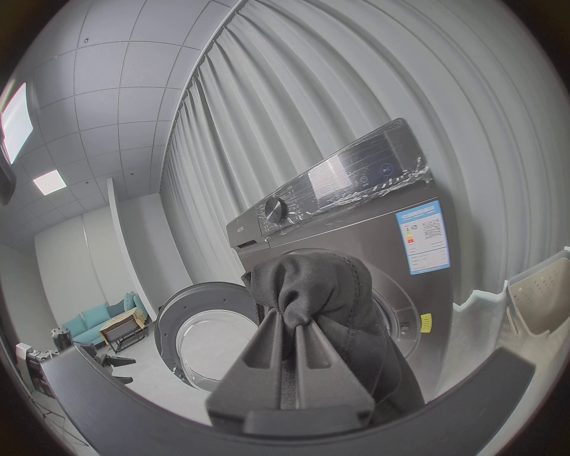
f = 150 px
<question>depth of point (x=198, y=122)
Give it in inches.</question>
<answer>54.8</answer>
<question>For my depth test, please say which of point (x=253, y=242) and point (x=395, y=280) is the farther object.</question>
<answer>point (x=253, y=242)</answer>
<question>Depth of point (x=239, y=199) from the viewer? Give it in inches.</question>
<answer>51.1</answer>
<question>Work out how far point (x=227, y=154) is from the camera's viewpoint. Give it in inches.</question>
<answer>46.7</answer>
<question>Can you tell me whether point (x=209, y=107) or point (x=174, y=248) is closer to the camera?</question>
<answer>point (x=209, y=107)</answer>
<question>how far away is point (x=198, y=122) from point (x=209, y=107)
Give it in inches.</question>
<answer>12.0</answer>
